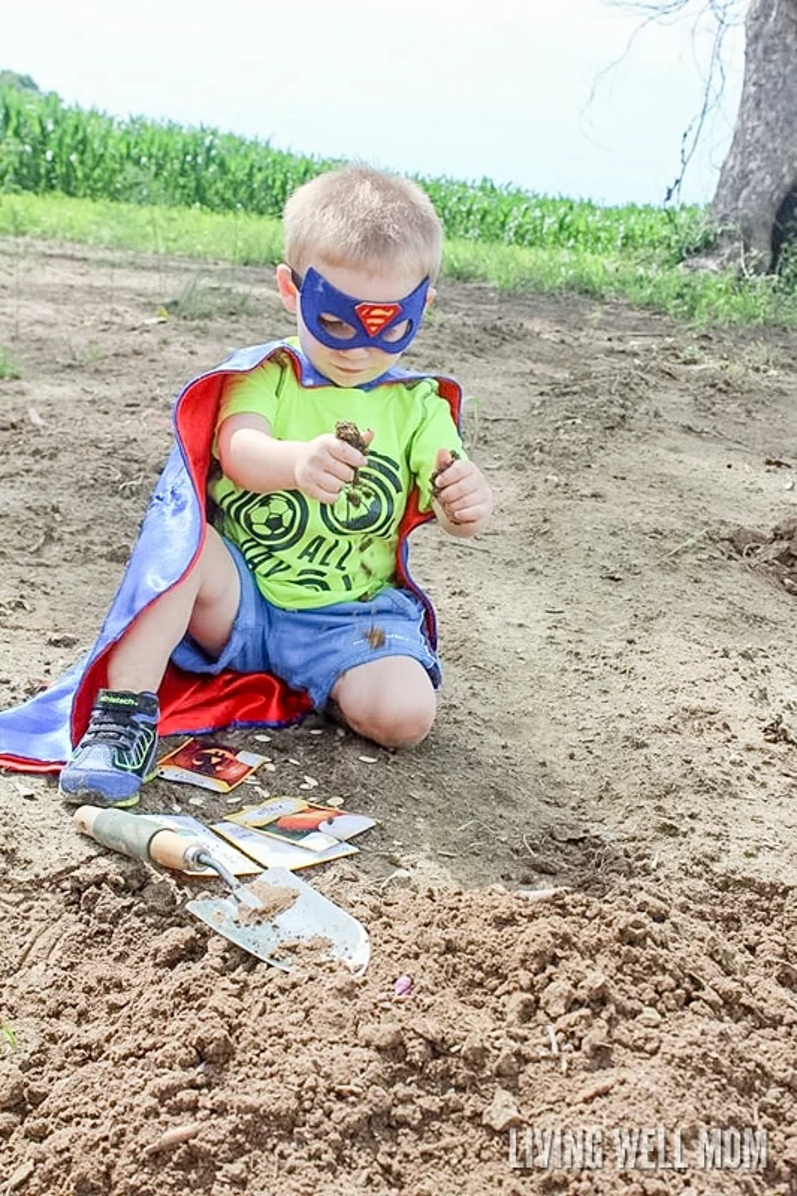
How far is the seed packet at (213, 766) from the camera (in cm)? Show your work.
Opposite edges: (157, 775), (268, 758)
Actual span ~ 21.5 cm
Span in pixels = sqrt((268 - 157)**2 + (775 - 758)**2) = 112 px
Focal length ~ 1270 px
Distance = focal length * actual span / span in pixels = 1270 * 21.5 / 112 = 243.8 cm
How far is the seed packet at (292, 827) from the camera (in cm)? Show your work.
Opposite edges: (226, 819), (376, 824)
Actual span ~ 26.5 cm
Span in pixels = sqrt((376 - 226)**2 + (824 - 819)**2) = 150 px
Distance = focal length * actual span / span in pixels = 1270 * 26.5 / 150 = 224.4 cm
